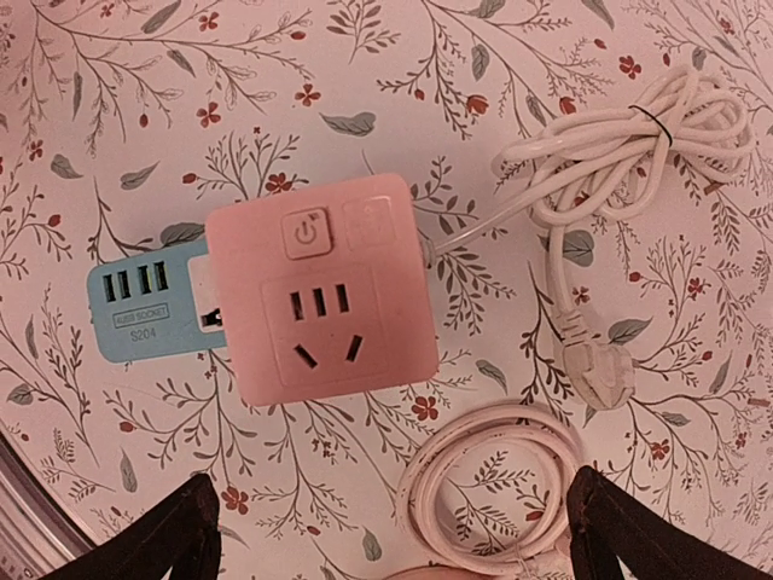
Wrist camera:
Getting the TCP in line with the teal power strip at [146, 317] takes 11.2 cm left and 0.4 cm up.
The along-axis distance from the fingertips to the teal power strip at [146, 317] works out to 8.5 cm.
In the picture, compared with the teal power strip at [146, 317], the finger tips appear lower.
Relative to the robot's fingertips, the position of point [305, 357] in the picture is higher.
